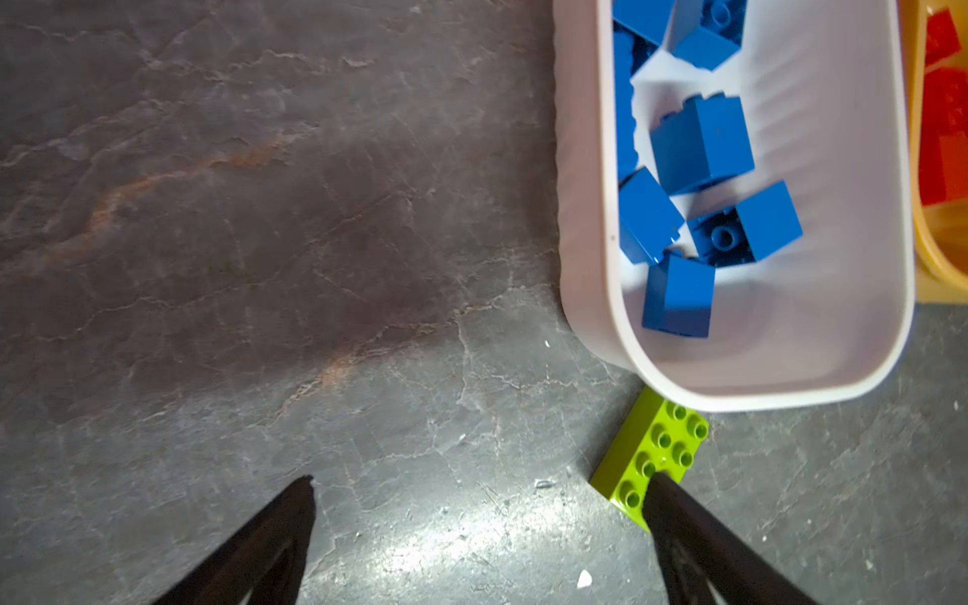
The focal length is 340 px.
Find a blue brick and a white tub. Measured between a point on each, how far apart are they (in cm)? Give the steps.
Blue brick: at (741, 234), depth ≈ 18.6 cm
White tub: at (811, 311), depth ≈ 18.9 cm
Offset across the image ≈ 5.8 cm
Depth offset = 18.9 - 18.6 = 0.3 cm
Total distance = √(offset across the image² + depth offset²) = √(5.8² + 0.3²) = 5.8 cm
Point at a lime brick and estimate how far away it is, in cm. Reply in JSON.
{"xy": [663, 431], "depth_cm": 17.5}
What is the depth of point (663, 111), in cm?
20.7
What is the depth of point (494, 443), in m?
0.178
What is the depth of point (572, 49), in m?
0.158
